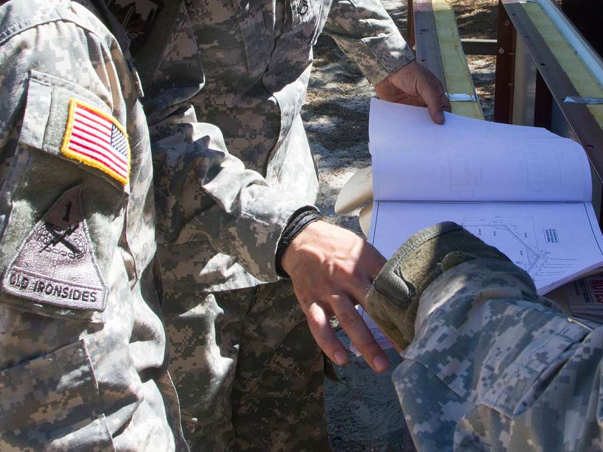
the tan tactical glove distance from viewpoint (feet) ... 4.0
